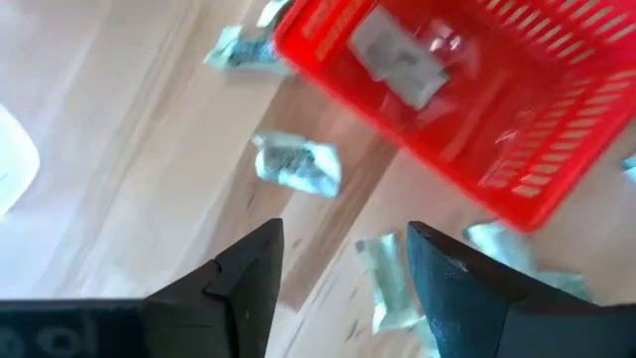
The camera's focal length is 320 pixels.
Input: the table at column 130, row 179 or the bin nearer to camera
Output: bin
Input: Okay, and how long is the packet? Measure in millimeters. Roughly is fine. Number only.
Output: 65
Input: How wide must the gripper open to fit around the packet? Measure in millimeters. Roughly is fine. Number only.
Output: 34
